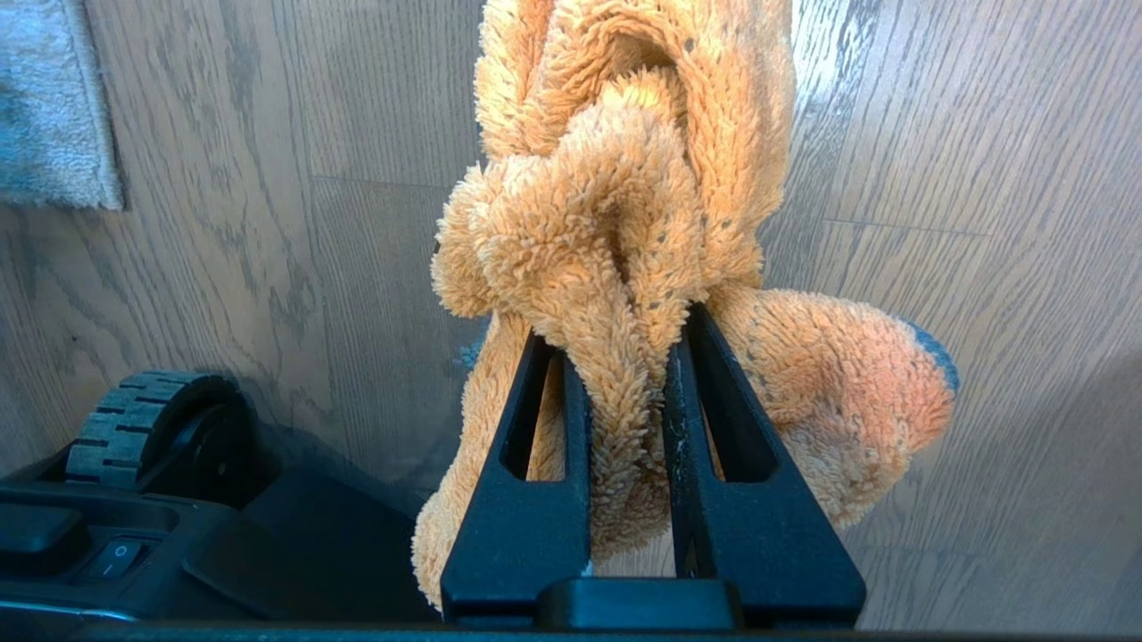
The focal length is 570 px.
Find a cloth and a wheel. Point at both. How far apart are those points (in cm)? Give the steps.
Cloth: at (57, 145), depth ≈ 41.7 cm
Wheel: at (144, 411), depth ≈ 41.0 cm
Offset across the image ≈ 20.7 cm
Depth offset = 41.7 − 41.0 = 0.7 cm
Straight-line distance = √(offset across the image² + depth offset²) = √(20.7² + 0.7²) = 20.7 cm
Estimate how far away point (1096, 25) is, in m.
0.373
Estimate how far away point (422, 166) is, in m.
0.421
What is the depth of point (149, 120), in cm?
41.3
